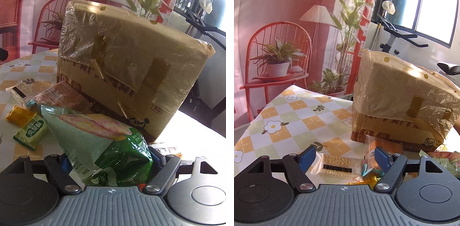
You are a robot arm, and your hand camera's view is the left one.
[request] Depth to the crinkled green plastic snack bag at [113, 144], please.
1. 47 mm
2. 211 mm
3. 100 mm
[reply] 3. 100 mm
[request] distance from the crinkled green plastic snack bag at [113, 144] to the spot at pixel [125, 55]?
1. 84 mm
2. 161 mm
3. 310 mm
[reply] 2. 161 mm
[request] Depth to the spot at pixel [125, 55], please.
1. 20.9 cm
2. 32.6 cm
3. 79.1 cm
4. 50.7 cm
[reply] 1. 20.9 cm
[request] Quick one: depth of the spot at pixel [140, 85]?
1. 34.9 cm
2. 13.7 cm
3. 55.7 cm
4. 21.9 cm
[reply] 4. 21.9 cm
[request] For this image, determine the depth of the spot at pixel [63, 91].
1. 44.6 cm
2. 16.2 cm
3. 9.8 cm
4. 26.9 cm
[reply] 4. 26.9 cm
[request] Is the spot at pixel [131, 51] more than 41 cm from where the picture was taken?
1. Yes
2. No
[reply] 2. No
